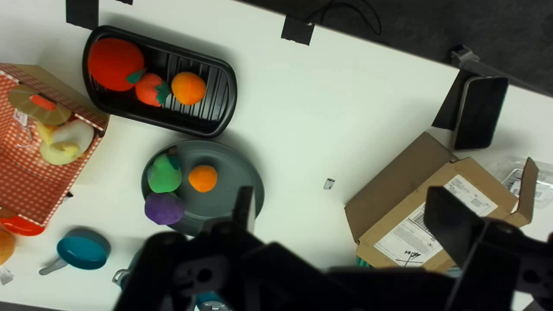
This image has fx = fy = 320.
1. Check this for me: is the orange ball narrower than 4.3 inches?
yep
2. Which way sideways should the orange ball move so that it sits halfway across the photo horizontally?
right
